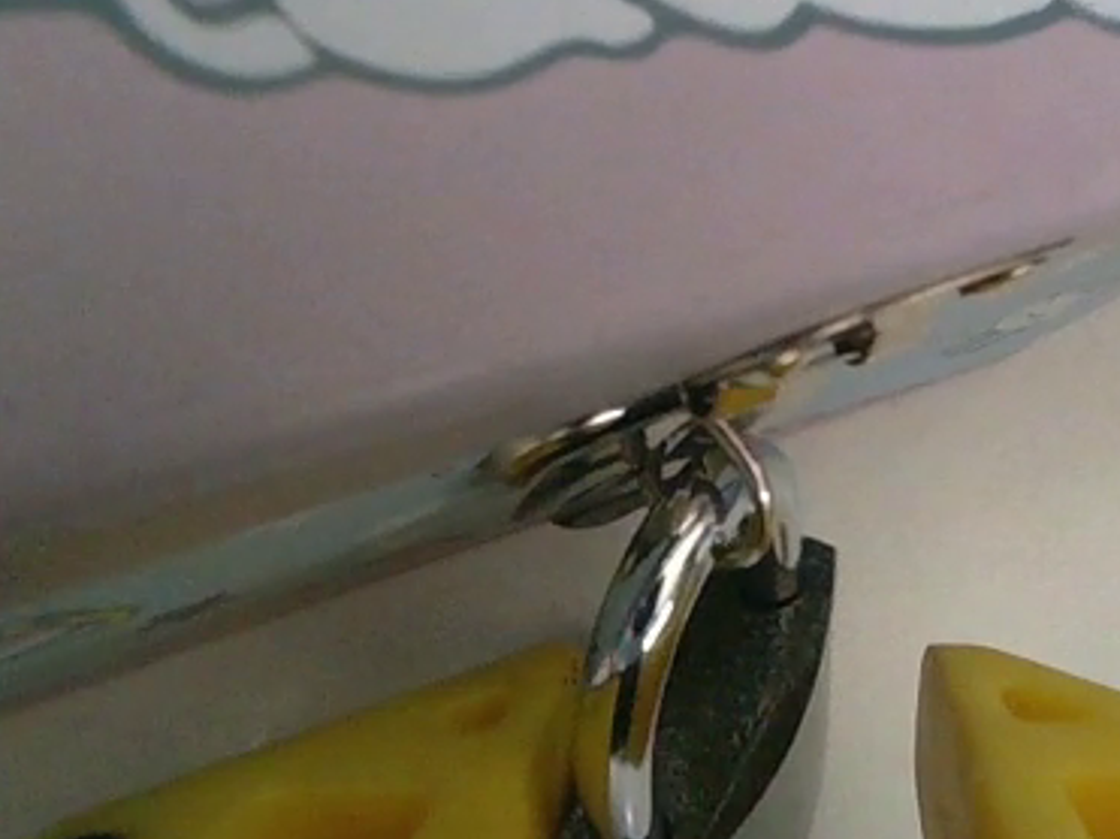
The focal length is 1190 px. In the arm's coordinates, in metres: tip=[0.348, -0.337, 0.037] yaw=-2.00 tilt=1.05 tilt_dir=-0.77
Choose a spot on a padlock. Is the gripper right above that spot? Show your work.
Padlock: at (729, 737)
Going straight down, the gripper lands at: (755, 708)
Error right in the picture: about -0.011 m
Error up in the picture: about -0.005 m
Picture right, in the arm's axes = (cos(yaw), sin(yaw)) = (cos(-2.00), sin(-2.00)) = (-0.416, -0.909)
Picture up, in the arm's axes = (-sin(yaw), cos(yaw)) = (0.909, -0.416)
Move = error right * picture right + error up * picture up = -0.011 * (-0.416, -0.909) + (-0.005) * (0.909, -0.416) = (0.000, 0.012) m
Goal = tip + move = (0.348, -0.337) + (0.000, 0.012) = (0.348, -0.325) m
Length of the move = sqrt(0.000^2 + 0.012^2) = 0.012 m
Lined up (within 0.02 m)? 0.012 < 0.02, so yes
